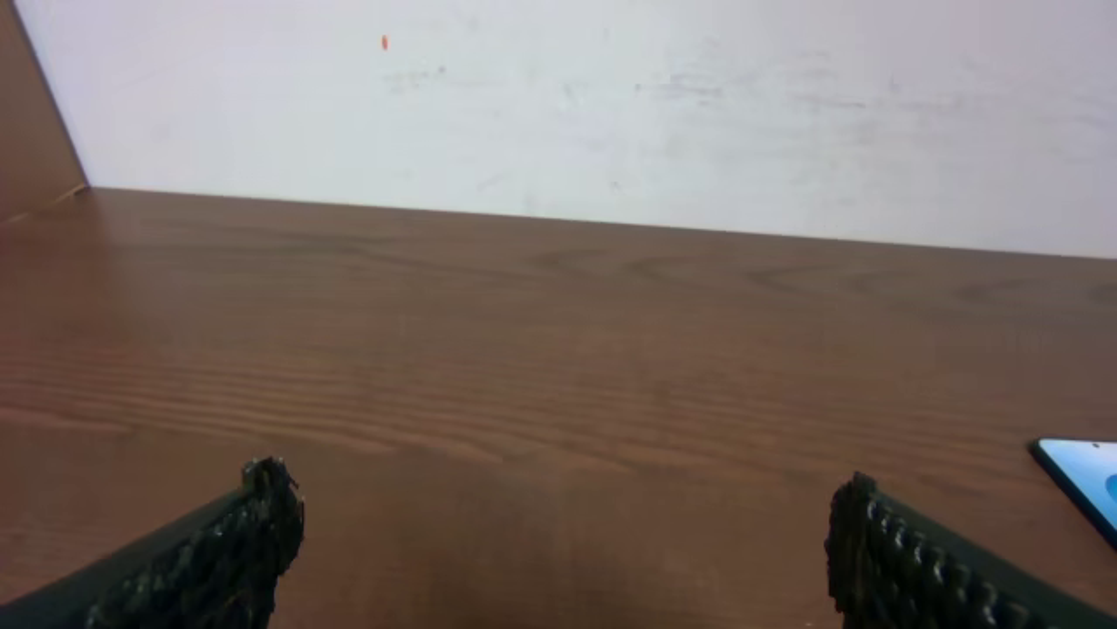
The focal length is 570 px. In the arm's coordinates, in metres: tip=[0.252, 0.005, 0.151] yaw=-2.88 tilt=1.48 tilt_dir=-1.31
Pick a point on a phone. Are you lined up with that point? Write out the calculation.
Phone: at (1079, 462)
Spot straight below the gripper: below the image
Offset right in the image ≈ 0.314 m
Offset up in the image ≈ 0.176 m
Image right, in the arm's axes = (cos(yaw), sin(yaw)) = (cos(-2.88), sin(-2.88)) = (-0.966, -0.259)
Image up, in the arm's axes = (-sin(yaw), cos(yaw)) = (0.259, -0.966)
Move = offset right × image right + offset up × image up = 0.314 × (-0.966, -0.259) + 0.176 × (0.259, -0.966) = (-0.258, -0.251) m
Goal = tip + move = (0.252, 0.005) + (-0.258, -0.251) = (-0.006, -0.246) m
Length of the move = √((-0.258)² + (-0.251)²) = 0.360 m
Lined up (within 0.02 m)? 0.360 ≥ 0.02, so no
